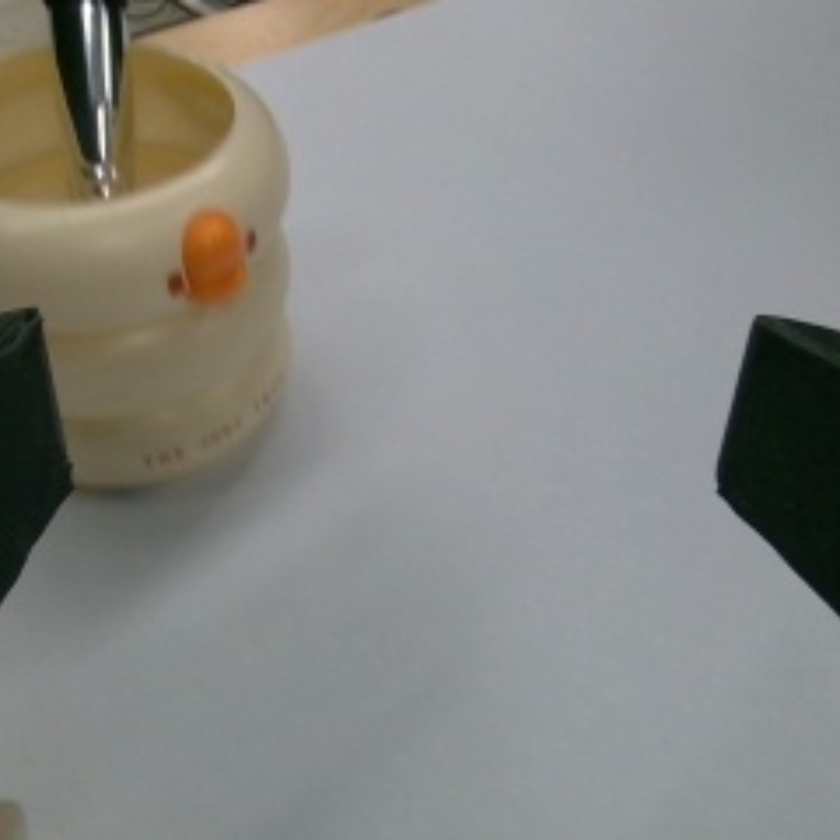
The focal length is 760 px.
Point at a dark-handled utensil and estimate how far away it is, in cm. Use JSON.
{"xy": [92, 82], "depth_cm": 19.3}
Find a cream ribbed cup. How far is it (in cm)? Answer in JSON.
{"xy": [92, 264], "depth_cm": 16.9}
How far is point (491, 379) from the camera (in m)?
0.274
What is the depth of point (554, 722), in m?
0.198
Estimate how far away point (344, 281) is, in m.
0.304
